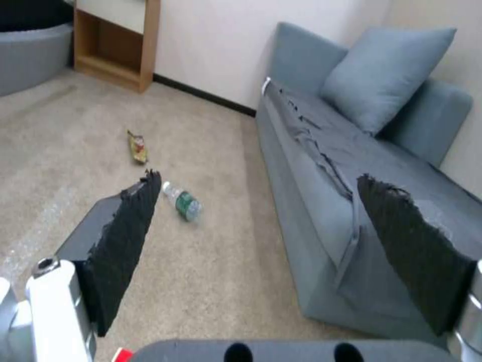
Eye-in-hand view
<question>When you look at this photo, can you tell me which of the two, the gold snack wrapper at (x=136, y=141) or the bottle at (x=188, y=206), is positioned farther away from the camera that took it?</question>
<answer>It's the gold snack wrapper.</answer>
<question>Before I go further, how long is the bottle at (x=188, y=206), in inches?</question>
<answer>It comes to about 6.3 in.</answer>
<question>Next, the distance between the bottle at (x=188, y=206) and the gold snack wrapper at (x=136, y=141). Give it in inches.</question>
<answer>Close to 17.6 in.</answer>
